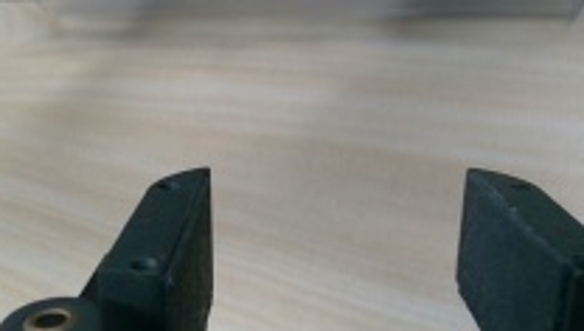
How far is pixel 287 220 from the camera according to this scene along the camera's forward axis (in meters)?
0.205

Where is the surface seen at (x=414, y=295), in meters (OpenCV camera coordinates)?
(0.034, 0.037, 0.171)

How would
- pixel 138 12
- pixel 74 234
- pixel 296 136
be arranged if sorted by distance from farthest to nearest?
1. pixel 138 12
2. pixel 74 234
3. pixel 296 136

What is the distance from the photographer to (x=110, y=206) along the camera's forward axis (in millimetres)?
250

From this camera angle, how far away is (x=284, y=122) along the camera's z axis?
23.2 centimetres

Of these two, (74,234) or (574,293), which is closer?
(574,293)

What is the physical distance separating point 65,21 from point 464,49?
249 millimetres

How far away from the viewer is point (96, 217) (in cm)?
25.0

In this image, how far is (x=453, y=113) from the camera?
200 mm

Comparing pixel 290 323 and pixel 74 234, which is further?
pixel 74 234

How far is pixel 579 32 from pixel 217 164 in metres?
0.134

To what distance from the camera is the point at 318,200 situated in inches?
8.04

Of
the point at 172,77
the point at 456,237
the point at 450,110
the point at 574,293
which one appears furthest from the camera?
the point at 172,77

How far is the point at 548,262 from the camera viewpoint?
0.074 metres

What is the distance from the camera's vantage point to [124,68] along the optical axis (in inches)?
12.01

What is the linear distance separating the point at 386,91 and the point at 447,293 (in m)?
0.080

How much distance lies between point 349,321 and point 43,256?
143mm

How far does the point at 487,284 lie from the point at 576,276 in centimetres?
2.5

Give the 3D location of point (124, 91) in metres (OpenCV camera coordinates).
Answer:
(-0.080, -0.036, 0.294)

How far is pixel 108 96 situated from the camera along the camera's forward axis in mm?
298

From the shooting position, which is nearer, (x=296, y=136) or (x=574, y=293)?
(x=574, y=293)

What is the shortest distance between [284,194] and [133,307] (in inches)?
5.62

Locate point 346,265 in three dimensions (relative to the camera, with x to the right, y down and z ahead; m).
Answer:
(0.017, 0.030, 0.186)
